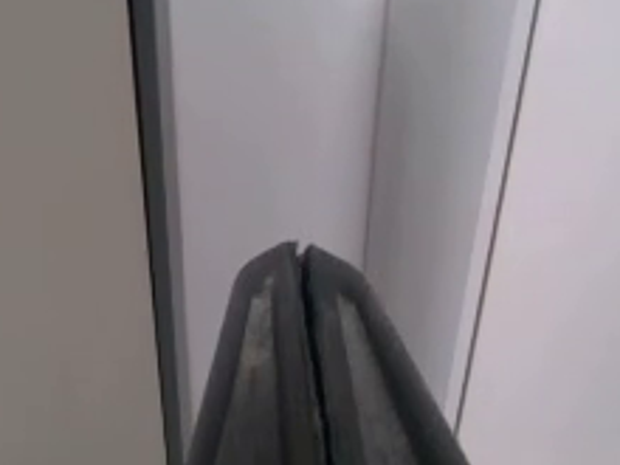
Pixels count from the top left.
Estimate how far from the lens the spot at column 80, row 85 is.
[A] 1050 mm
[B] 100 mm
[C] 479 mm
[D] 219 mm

C

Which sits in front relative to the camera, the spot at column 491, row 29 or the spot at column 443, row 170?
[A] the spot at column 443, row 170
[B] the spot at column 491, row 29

B

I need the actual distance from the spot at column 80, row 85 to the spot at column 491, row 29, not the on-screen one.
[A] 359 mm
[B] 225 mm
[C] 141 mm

B

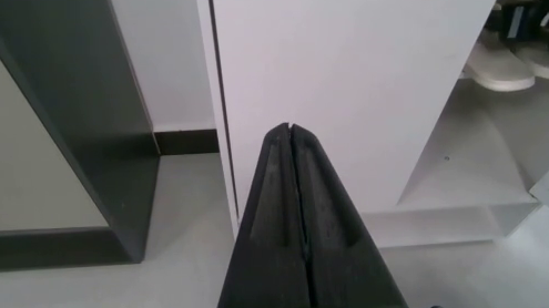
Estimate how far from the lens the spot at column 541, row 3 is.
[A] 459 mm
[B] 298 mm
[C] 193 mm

A

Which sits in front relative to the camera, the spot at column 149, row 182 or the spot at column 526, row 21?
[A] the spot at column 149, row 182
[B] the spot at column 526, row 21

B

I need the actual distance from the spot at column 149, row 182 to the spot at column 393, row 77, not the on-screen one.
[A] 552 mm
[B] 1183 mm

A

